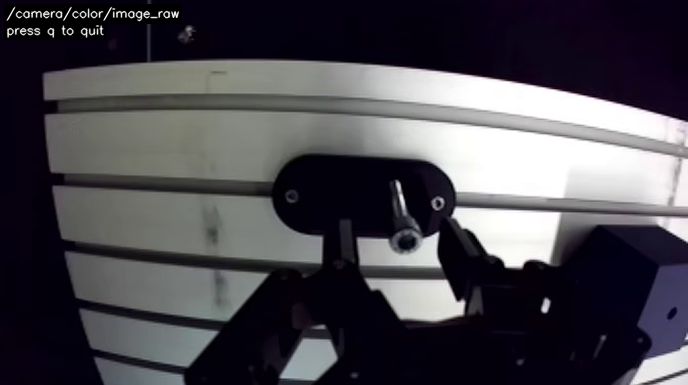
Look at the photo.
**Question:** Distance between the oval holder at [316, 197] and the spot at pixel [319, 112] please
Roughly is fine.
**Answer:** 5 cm

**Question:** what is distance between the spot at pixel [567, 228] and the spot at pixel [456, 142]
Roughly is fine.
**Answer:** 11 cm

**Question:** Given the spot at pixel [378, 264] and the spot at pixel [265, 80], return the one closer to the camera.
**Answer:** The spot at pixel [265, 80]

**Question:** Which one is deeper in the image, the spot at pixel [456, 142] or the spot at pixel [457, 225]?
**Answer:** The spot at pixel [456, 142]

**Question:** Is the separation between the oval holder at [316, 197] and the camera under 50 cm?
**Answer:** Yes

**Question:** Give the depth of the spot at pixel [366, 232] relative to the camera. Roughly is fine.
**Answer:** 22 cm

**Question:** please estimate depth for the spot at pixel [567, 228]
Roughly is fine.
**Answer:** 23 cm

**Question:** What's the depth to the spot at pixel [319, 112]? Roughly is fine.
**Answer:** 22 cm

